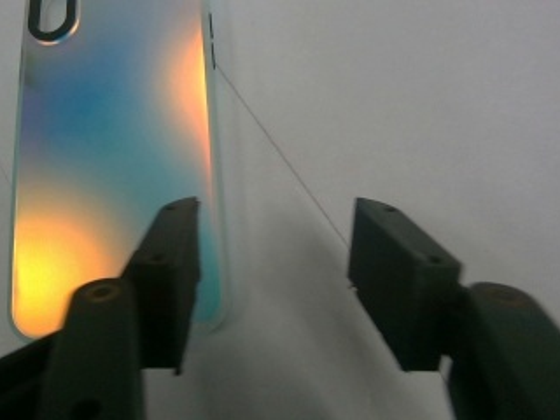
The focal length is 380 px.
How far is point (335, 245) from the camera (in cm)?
12.5
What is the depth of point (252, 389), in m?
0.119
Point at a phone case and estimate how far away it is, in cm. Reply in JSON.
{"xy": [116, 147], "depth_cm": 14.1}
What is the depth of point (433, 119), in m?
0.130
